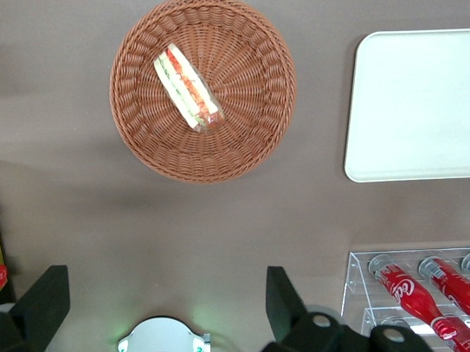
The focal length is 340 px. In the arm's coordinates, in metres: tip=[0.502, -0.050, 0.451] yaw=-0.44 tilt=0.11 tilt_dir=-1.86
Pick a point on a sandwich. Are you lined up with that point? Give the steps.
Sandwich: at (187, 87)
Where the gripper would land: (182, 125)
Error right in the image ≈ 0.010 m
Error up in the image ≈ 0.069 m
Image right, in the arm's axes = (cos(yaw), sin(yaw)) = (cos(-0.44), sin(-0.44)) = (0.905, -0.426)
Image up, in the arm's axes = (-sin(yaw), cos(yaw)) = (0.426, 0.905)
Move = error right * image right + error up * image up = 0.010 * (0.905, -0.426) + 0.069 * (0.426, 0.905) = (0.038, 0.058) m
Target = tip + move = (0.502, -0.050) + (0.038, 0.058) = (0.540, 0.008) m
Length of the move = sqrt(0.038^2 + 0.058^2) = 0.069 m
Lined up (within 0.02 m)? 0.069 >= 0.02, so no
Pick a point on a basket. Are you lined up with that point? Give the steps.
Basket: at (262, 137)
Where the gripper would land: (182, 125)
Error right in the image ≈ 0.136 m
Error up in the image ≈ -0.018 m
Image right, in the arm's axes = (cos(yaw), sin(yaw)) = (cos(-0.44), sin(-0.44)) = (0.905, -0.426)
Image up, in the arm's axes = (-sin(yaw), cos(yaw)) = (0.426, 0.905)
Move = error right * image right + error up * image up = 0.136 * (0.905, -0.426) + (-0.018) * (0.426, 0.905) = (0.115, -0.074) m
Target = tip + move = (0.502, -0.050) + (0.115, -0.074) = (0.617, -0.124) m
Length of the move = sqrt(0.115^2 + (-0.074)^2) = 0.137 m
Lined up (within 0.02 m)? 0.137 >= 0.02, so no
